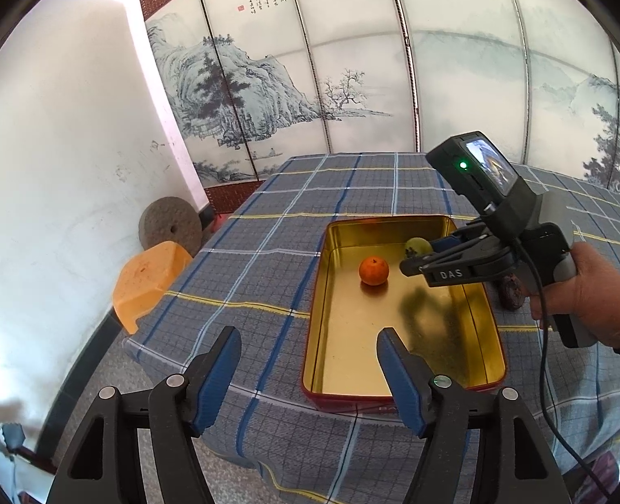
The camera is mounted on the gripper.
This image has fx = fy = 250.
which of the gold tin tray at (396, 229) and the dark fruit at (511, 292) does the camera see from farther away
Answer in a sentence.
Between the gold tin tray at (396, 229) and the dark fruit at (511, 292), the greater distance from the camera belongs to the gold tin tray.
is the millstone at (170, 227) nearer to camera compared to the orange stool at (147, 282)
nope
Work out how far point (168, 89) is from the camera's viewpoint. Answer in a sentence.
Relative to the camera, point (168, 89) sits at a depth of 118.8 cm.
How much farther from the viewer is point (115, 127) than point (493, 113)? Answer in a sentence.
Measured from the camera, point (115, 127) sits behind point (493, 113) by 36.1 cm.
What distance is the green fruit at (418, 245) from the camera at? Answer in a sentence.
The green fruit at (418, 245) lies at roughly 26.1 cm from the camera.
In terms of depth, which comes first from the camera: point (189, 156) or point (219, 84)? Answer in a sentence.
Of point (219, 84) and point (189, 156), the one nearer the lens is point (219, 84).
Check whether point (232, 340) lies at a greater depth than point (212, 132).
nope
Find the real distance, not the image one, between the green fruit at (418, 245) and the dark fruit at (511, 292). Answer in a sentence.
The green fruit at (418, 245) and the dark fruit at (511, 292) sit about 13.2 cm from each other.
